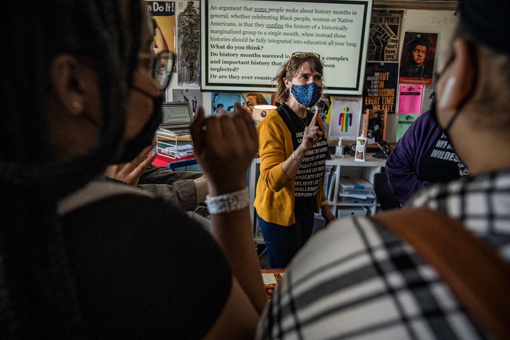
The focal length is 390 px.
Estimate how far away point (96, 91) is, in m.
0.559
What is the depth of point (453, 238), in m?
0.449
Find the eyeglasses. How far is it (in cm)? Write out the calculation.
Location: (160, 67)
Edge pixels: (153, 53), (168, 85)
Apparent span = √((168 - 153)² + (85 - 53)²) = 35 px
True span ≈ 6.1 cm
Distance = focal length × true span / apparent span = 390 × 6.1 / 35 = 68.0 cm
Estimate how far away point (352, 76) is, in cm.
249.3
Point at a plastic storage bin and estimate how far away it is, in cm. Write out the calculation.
Location: (351, 211)
Edge pixels: (336, 212), (366, 211)
Apparent span = √((366 - 336)² + (212 - 211)²) = 30 px
True span ≈ 19.9 cm
Distance = focal length × true span / apparent span = 390 × 19.9 / 30 = 258.7 cm
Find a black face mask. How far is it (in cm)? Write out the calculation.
Location: (145, 133)
Edge pixels: (125, 162), (162, 94)
Apparent span = √((162 - 125)² + (162 - 94)²) = 77 px
True span ≈ 13.3 cm
Distance = focal length × true span / apparent span = 390 × 13.3 / 77 = 67.4 cm
